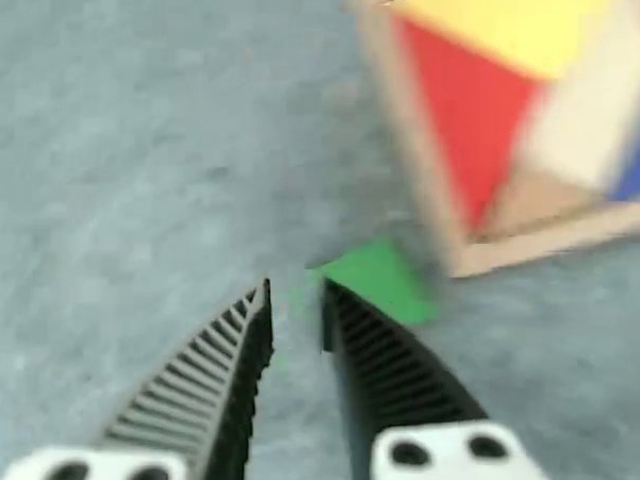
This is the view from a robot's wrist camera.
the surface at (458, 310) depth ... 8 inches.
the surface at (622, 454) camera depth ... 7 inches.
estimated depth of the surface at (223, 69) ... 8 inches.
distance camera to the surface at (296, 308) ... 7 inches.
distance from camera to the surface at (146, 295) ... 8 inches.
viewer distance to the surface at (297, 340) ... 7 inches.
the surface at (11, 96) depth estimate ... 8 inches.
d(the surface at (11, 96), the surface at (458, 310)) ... 8 inches.
